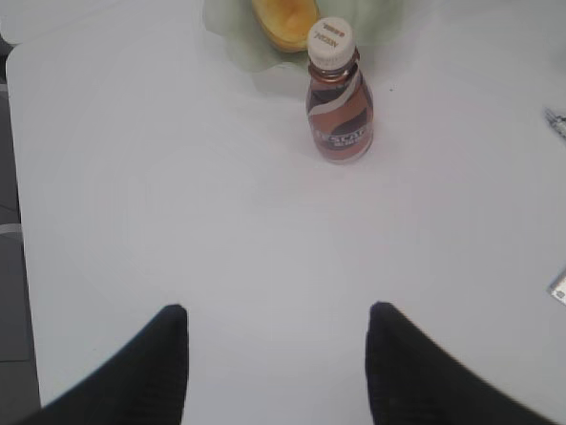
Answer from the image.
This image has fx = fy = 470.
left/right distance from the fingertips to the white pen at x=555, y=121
right 25.6 cm
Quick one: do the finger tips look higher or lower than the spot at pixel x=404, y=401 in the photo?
higher
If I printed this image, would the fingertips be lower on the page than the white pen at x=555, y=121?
yes
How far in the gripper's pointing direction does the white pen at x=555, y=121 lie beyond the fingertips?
approx. 33.1 cm
